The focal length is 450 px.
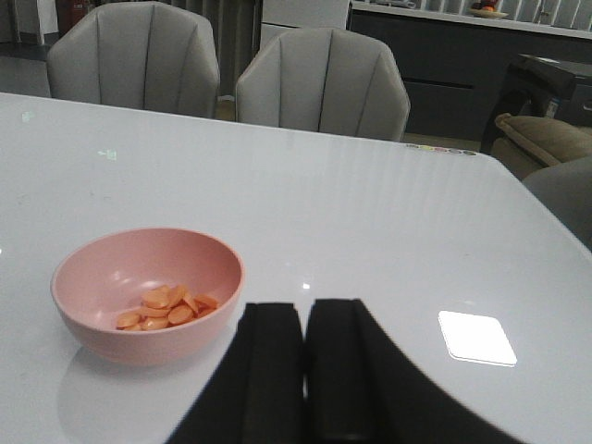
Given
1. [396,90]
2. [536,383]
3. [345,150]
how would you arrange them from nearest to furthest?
[536,383] → [345,150] → [396,90]

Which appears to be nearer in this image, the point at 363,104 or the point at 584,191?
the point at 584,191

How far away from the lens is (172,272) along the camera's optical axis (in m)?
0.400

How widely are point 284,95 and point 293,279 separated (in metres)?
0.939

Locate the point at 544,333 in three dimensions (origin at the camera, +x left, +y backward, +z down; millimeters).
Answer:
(-231, -423, 112)

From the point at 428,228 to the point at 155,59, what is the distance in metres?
1.063

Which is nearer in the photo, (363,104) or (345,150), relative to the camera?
(345,150)

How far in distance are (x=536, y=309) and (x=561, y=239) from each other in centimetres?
19.4

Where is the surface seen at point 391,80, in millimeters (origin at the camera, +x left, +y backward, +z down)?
(-264, -1227, -352)

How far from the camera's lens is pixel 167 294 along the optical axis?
0.381 metres

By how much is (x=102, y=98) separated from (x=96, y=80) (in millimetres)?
51

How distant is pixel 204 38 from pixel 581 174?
1.004m

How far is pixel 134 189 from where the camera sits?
59.0 cm

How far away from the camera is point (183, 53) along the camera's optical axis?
51.56 inches

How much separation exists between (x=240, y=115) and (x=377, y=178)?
62.9cm

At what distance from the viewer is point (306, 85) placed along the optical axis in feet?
4.299

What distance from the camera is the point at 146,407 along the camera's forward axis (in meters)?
0.302

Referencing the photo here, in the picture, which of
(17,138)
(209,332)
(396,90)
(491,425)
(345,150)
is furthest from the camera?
(396,90)

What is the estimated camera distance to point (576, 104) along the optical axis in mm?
1608

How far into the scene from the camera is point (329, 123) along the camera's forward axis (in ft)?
4.358

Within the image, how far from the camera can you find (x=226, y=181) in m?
0.646

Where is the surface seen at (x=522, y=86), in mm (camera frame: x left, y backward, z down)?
(-966, -1940, -527)

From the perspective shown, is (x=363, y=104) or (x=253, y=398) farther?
(x=363, y=104)
